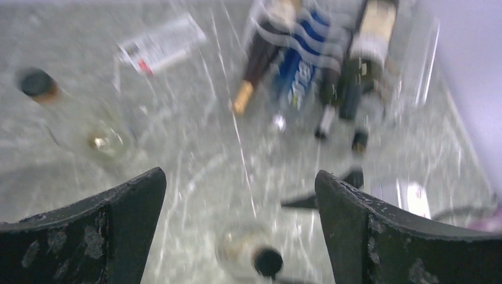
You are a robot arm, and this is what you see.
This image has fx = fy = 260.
Q1. Find x, y, z, in cm, such that the blue bottle is at the fingertip point plus (x, y, z) along the camera axes x forward, y left, z up.
A1. [36.7, -9.4, 14.6]

